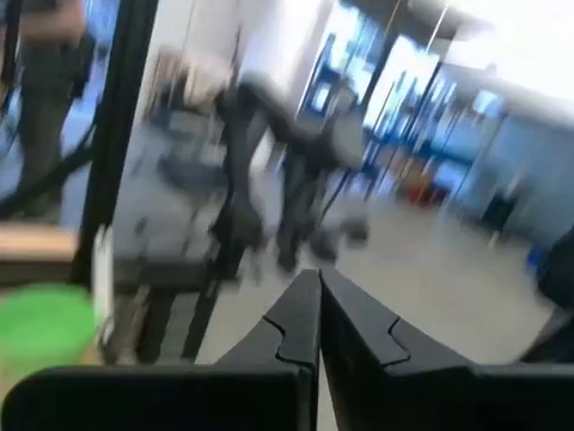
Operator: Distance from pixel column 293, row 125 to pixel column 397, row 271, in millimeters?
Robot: 2968 millimeters
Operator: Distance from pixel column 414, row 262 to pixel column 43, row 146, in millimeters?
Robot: 3061 millimeters
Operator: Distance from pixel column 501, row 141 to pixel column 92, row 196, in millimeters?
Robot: 4896 millimeters
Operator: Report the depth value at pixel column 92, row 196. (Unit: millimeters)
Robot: 542 millimeters
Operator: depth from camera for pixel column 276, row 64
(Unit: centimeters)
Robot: 456.7 centimeters
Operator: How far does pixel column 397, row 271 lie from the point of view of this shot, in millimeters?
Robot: 3305 millimeters
